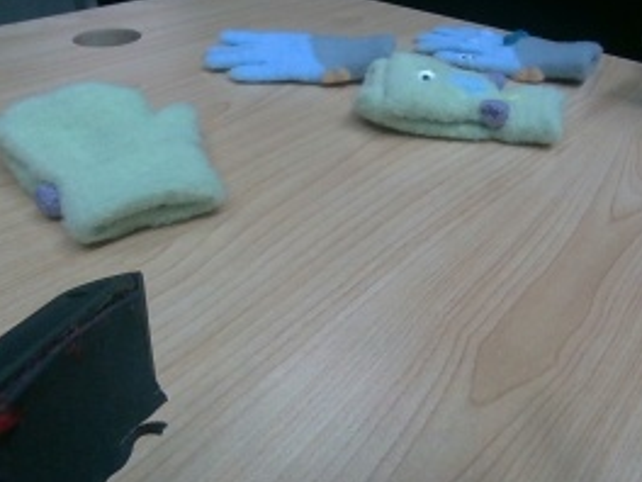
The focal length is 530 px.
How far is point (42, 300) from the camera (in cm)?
18.1
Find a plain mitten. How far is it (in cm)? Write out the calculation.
Location: (103, 161)
Edges: (24, 187), (199, 128)
Apparent size = sqrt((199 - 24)^2 + (187 - 128)^2) = 185 px
True size: about 7.8 cm
Distance = focal length * true size / apparent size = 530 * 7.8 / 185 = 22.3 cm
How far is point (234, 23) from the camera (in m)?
0.451
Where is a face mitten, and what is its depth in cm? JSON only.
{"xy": [455, 98], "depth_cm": 28.3}
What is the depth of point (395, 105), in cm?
27.9
